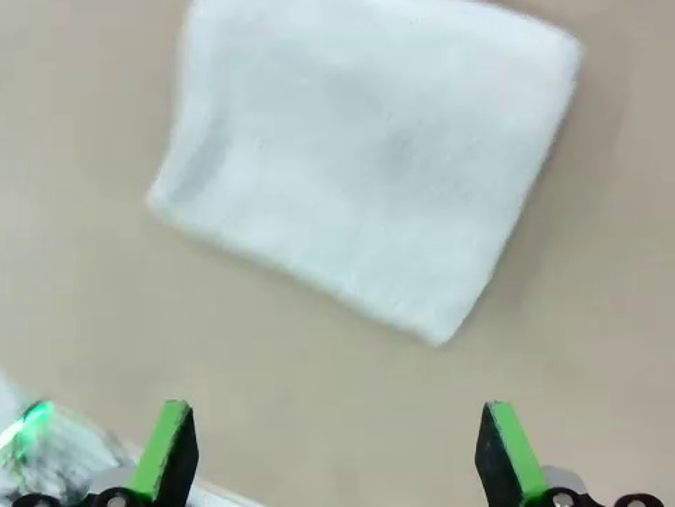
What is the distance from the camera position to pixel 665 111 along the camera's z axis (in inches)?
8.35

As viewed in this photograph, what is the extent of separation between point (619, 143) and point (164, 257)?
0.28m

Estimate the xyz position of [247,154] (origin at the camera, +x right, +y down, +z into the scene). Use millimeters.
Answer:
(-48, -52, 261)

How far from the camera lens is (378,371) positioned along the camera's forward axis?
0.30 meters

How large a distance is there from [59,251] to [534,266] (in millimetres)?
328

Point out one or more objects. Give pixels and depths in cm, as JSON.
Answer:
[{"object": "folded cream-white towel", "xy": [363, 151], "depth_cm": 23.9}]

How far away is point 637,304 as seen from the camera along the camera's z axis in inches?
9.53

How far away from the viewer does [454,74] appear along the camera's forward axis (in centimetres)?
21.1

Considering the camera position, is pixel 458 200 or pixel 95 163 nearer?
pixel 458 200

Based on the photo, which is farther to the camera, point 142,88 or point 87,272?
point 87,272

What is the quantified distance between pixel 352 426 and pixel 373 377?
4.1 cm

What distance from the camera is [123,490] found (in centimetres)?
9.1

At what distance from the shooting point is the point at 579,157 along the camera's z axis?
233mm

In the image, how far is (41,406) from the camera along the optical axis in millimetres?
605

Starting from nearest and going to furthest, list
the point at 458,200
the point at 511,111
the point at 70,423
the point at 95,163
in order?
the point at 511,111, the point at 458,200, the point at 95,163, the point at 70,423

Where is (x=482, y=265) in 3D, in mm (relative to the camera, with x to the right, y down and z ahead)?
(71, 6, 243)

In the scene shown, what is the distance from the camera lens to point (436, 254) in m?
0.25

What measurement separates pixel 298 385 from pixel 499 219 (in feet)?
0.54
